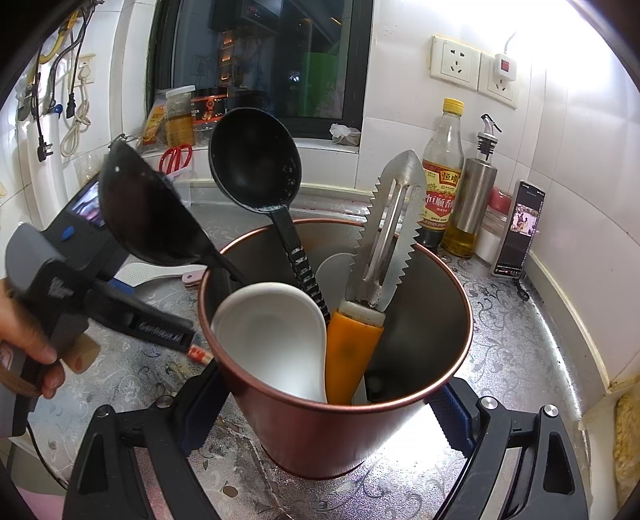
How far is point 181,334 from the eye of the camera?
0.146m

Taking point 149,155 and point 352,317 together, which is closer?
point 352,317

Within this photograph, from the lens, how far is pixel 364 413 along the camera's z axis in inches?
1.95

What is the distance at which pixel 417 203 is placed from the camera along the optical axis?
0.096 metres

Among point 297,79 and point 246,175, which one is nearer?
point 246,175

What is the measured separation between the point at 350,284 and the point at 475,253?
38.1 centimetres

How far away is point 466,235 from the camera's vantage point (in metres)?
0.359

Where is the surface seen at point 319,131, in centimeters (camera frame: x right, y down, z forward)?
(-1.1, -31.8, 45.8)

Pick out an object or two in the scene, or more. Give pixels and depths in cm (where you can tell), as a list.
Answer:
- copper-red utensil cup (320,440): 6.4 cm
- white ceramic spoon (272,336)
- orange handle (352,353): 10.3 cm

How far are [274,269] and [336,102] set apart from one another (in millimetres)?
505

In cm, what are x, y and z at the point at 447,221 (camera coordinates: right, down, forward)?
(20.1, -9.8, 35.9)

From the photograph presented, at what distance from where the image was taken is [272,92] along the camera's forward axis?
1.447 feet

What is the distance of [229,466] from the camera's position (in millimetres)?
130

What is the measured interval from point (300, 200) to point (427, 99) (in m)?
0.299

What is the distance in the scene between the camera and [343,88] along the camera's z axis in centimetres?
41.3

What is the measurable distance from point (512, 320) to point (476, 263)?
135 mm

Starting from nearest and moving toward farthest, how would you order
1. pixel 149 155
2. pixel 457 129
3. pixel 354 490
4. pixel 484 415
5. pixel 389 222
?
pixel 484 415, pixel 389 222, pixel 354 490, pixel 457 129, pixel 149 155

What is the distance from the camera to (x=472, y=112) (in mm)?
290
